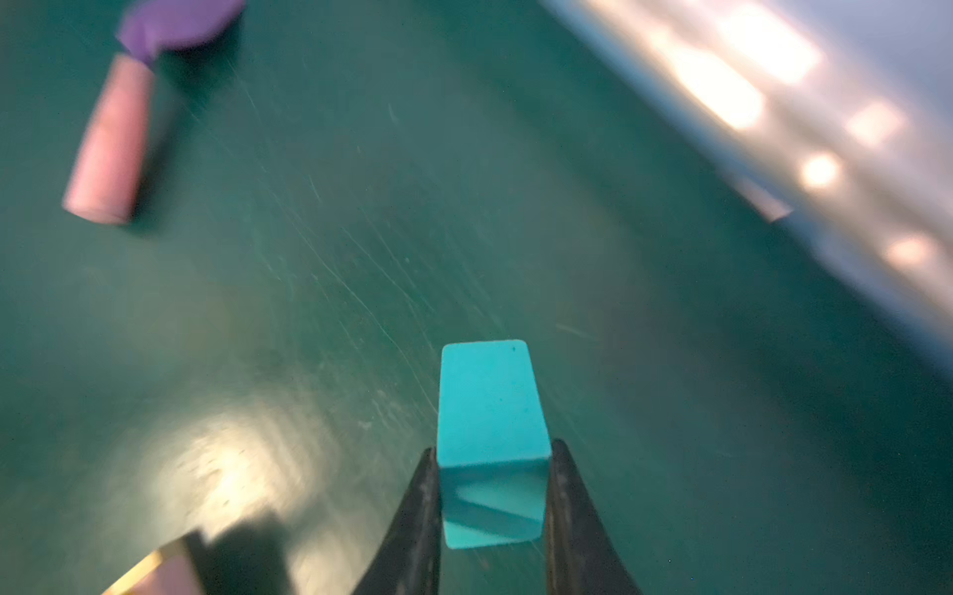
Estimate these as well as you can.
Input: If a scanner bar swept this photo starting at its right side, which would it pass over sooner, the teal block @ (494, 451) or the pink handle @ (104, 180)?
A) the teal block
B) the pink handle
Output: A) the teal block
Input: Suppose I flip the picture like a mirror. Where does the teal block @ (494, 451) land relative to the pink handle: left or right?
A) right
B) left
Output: B) left
